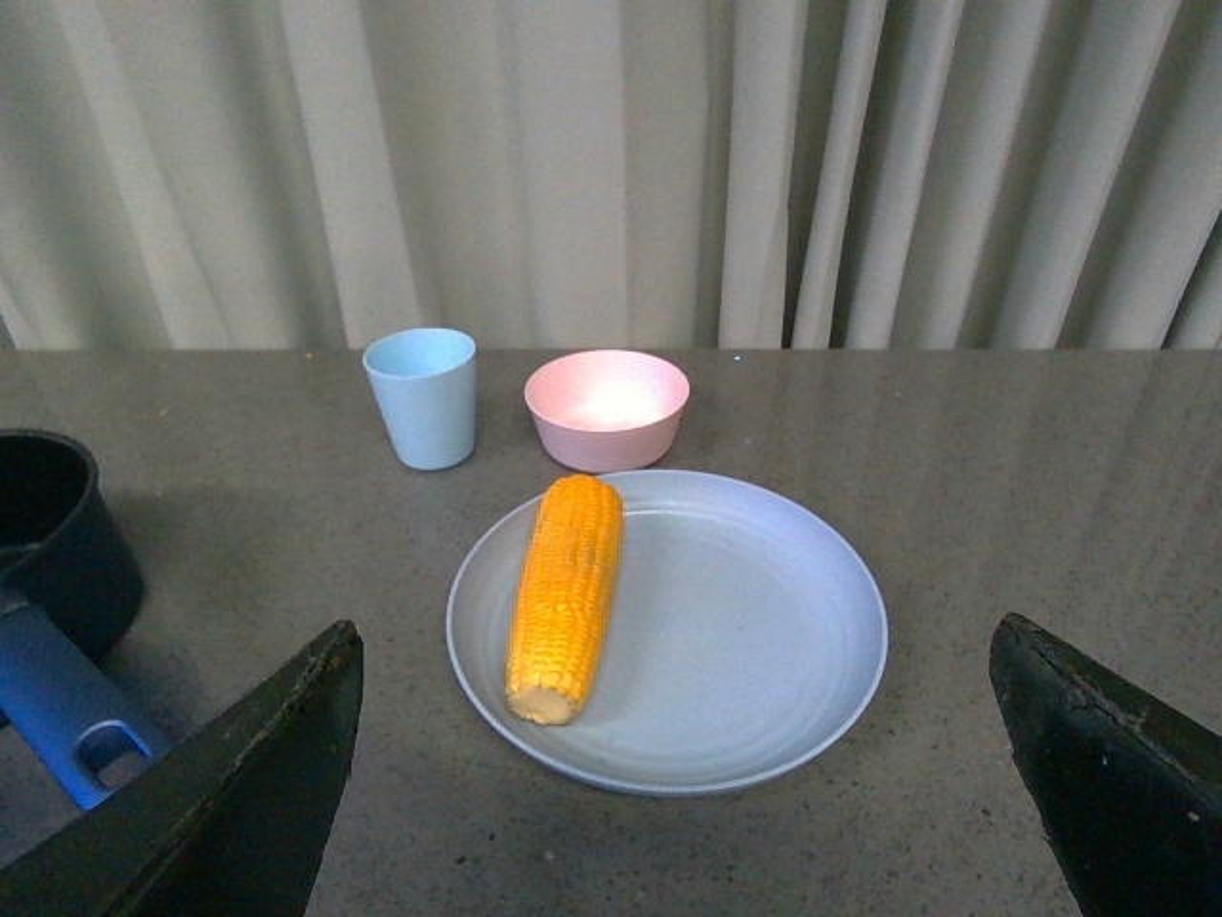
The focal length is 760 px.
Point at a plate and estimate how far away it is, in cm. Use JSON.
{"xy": [745, 633], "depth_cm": 40.8}
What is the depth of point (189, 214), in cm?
65.2
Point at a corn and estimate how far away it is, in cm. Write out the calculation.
Location: (564, 595)
Endpoints: (517, 590), (610, 610)
Apparent size = √((610 − 517)² + (610 − 590)²) = 95 px
Actual size ≈ 4.8 cm
Depth = focal length × actual size / apparent size = 760 × 4.8 / 95 = 38.4 cm
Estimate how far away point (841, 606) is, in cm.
40.7
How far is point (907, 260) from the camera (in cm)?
67.1
